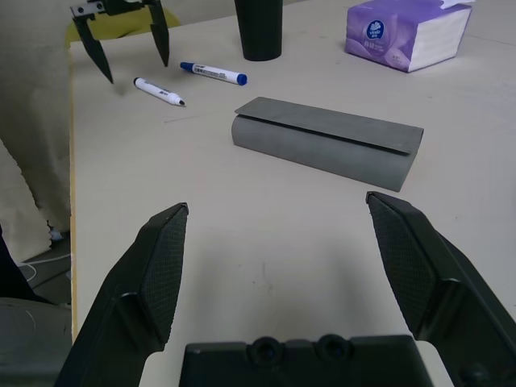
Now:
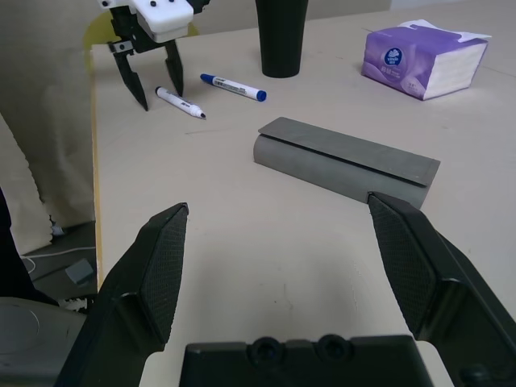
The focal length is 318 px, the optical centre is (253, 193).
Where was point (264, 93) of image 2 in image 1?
[244, 76]
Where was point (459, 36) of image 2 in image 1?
[442, 2]
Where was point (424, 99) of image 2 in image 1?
[409, 71]
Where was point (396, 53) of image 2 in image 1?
[377, 26]
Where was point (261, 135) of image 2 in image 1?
[239, 115]
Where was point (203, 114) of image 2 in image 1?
[182, 102]
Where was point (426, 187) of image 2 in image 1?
[410, 155]
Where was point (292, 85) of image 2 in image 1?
[274, 67]
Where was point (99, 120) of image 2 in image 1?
[77, 115]
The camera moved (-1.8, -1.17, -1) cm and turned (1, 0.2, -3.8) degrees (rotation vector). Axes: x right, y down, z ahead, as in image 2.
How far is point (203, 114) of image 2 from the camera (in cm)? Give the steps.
In image 1: (182, 102)
Lens distortion: small
With the camera's turn undone = (182, 102) rotated by (-1, -0.2, 3.8) degrees = (187, 103)
Parallax in x = 187 - 203 = -16 px
Pixels from centre = 187 - 253 = -66 px
Depth = (focal length · move right - pixels from centre · move ahead) / parallax = (318 · (-1.8) - (-66) · (-1)) / (-16) = (-572.4 - 66) / (-16) = -638.4 / (-16) = 39.9 cm
